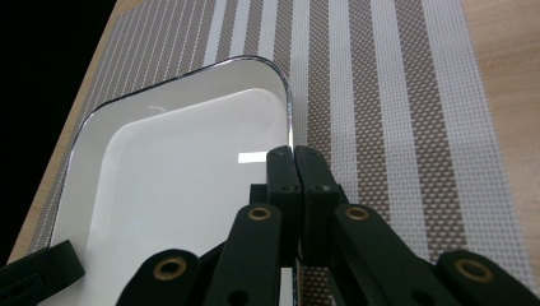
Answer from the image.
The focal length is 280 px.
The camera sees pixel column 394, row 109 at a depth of 118 millimetres.
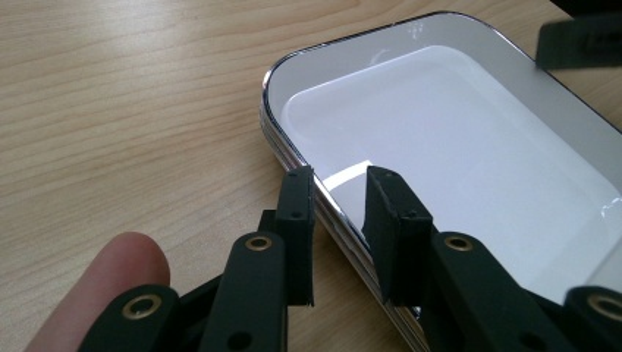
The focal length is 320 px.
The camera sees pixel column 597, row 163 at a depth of 172 millimetres.
